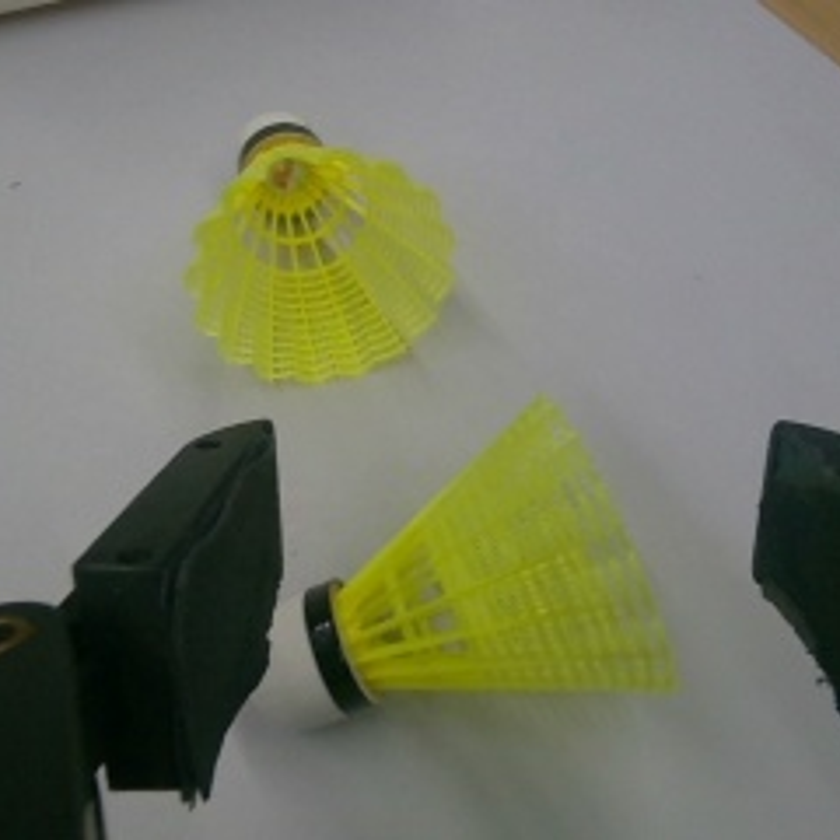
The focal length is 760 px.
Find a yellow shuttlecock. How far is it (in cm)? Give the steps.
Pixel: (316, 274)
Edge pixels: (216, 215), (432, 323)
Size in pixels = √((432 - 216)² + (323 - 215)²) = 241 px
Real size ≈ 6.2 cm
Depth = focal length · real size / size in pixels = 760 · 6.2 / 241 = 19.6 cm
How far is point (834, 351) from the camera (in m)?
0.230
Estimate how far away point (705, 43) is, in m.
0.301
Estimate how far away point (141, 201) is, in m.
0.230
